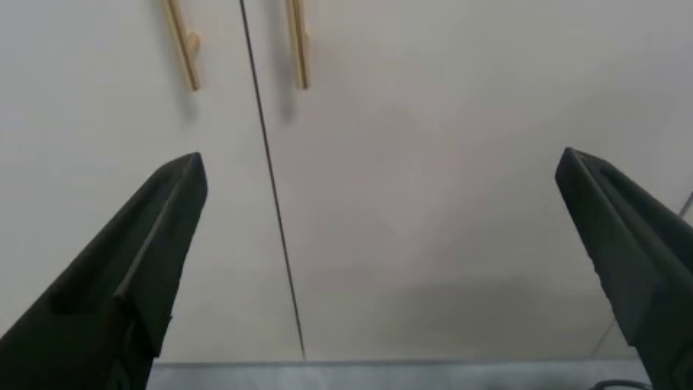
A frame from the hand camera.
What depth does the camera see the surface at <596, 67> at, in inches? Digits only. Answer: 13.8
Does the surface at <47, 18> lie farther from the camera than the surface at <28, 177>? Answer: No.
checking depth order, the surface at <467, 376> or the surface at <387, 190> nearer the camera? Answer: surface at <387, 190>
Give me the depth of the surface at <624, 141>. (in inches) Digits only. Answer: 15.9
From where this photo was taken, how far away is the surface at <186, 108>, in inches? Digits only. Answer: 14.4
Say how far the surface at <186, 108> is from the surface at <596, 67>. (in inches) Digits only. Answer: 12.5
